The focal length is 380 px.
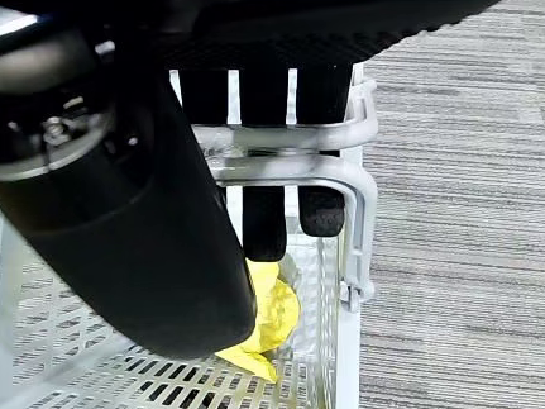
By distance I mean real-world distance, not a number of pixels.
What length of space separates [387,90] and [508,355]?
48.6cm

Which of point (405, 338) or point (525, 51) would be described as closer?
point (405, 338)

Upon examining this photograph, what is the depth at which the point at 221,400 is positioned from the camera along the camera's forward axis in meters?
0.325

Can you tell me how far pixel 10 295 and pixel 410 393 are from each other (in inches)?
21.12

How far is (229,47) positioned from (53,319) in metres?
0.337

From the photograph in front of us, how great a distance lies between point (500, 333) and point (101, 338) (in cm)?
56.5

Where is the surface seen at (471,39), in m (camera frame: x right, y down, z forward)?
(0.406, -0.341, 0.816)

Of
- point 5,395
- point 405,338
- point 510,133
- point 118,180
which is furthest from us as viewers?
point 510,133

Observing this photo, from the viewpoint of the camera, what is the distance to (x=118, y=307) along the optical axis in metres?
0.078

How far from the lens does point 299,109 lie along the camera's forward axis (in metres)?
0.116

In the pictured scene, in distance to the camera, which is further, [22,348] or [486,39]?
[486,39]

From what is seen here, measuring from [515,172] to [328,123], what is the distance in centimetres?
72.1

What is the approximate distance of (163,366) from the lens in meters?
0.367

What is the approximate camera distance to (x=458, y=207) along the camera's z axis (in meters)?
0.683

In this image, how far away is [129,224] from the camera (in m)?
0.064

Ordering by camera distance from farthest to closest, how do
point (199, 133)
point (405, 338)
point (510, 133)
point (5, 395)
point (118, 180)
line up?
point (510, 133) → point (405, 338) → point (5, 395) → point (199, 133) → point (118, 180)

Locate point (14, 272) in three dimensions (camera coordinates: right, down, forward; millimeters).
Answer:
(-201, 53, 283)

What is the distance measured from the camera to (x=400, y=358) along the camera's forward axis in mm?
598

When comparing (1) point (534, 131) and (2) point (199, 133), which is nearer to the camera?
(2) point (199, 133)

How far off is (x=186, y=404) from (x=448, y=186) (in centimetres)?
56.7

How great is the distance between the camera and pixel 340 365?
233 millimetres

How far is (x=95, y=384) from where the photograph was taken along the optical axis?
33.1cm

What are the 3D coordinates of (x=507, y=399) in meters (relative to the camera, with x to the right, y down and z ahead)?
(0.327, 0.272, 0.585)
